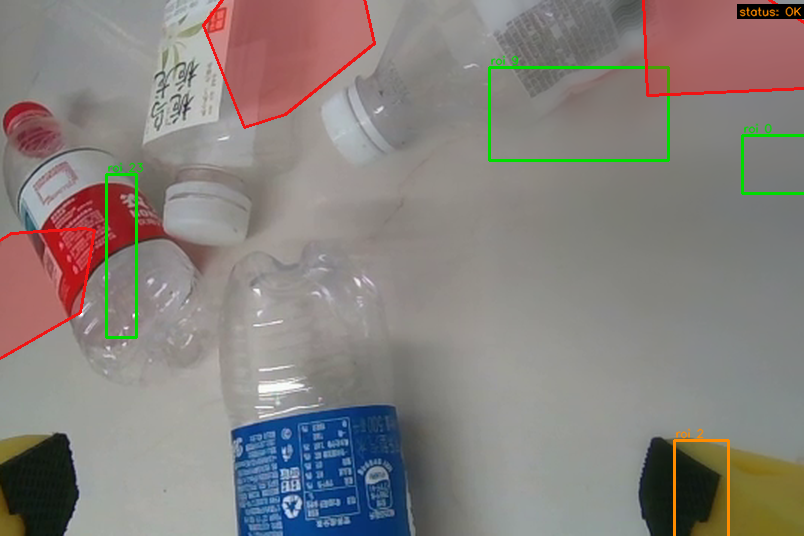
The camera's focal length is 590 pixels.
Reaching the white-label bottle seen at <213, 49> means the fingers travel 6.8 centimetres to the left, 3.7 centimetres up and 21.8 centimetres forward.
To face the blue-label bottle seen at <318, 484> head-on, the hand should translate 1.3 centimetres to the left and 7.4 centimetres down.
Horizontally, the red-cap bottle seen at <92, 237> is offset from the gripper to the left.
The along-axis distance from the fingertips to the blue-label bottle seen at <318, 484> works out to 6.4 centimetres.
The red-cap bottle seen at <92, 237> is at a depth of 27.4 centimetres.
